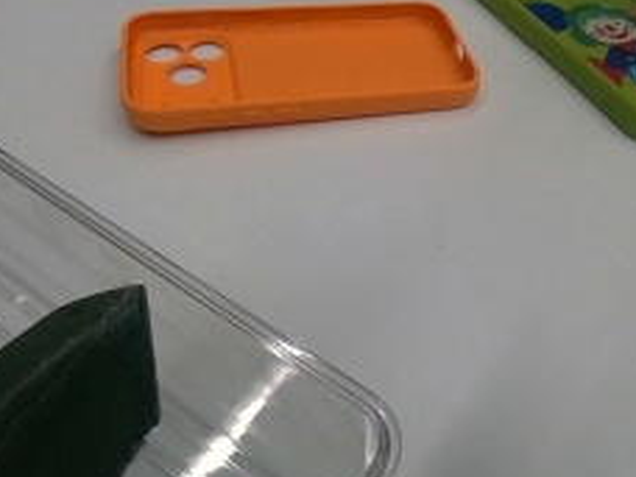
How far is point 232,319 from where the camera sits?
200 millimetres

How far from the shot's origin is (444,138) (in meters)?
0.257

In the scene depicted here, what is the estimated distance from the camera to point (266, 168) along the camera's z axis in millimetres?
246

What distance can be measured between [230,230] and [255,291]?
2.9 cm

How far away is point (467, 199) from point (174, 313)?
0.380 ft

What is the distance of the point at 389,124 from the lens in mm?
262

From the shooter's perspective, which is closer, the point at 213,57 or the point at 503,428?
the point at 503,428

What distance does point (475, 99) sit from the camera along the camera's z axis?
27.4 centimetres

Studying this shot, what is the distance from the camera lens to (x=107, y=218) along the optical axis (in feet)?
0.754

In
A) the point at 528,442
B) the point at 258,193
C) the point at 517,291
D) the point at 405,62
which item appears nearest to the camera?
the point at 528,442

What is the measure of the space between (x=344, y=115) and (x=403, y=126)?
0.084 feet

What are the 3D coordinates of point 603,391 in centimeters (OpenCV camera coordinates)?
(9.0, 4.8, 17.9)

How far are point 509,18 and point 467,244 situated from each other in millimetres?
155

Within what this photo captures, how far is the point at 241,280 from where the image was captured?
0.692 ft

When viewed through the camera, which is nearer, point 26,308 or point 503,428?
point 503,428

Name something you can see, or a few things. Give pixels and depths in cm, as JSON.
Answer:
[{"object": "orange case", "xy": [294, 65], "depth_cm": 28.9}]

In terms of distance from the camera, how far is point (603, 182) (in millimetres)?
239

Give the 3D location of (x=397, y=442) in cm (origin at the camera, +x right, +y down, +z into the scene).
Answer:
(2.3, 5.8, 16.8)
